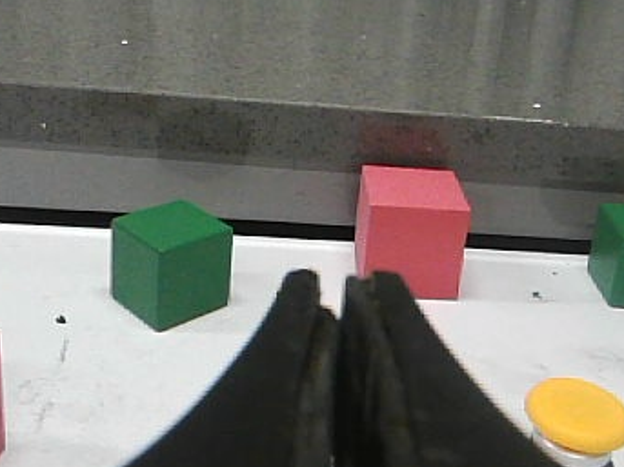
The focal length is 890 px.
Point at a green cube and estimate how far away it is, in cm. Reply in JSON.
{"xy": [171, 248], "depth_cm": 46.3}
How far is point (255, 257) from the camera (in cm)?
56.3
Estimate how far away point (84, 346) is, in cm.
45.7
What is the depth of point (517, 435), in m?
0.083
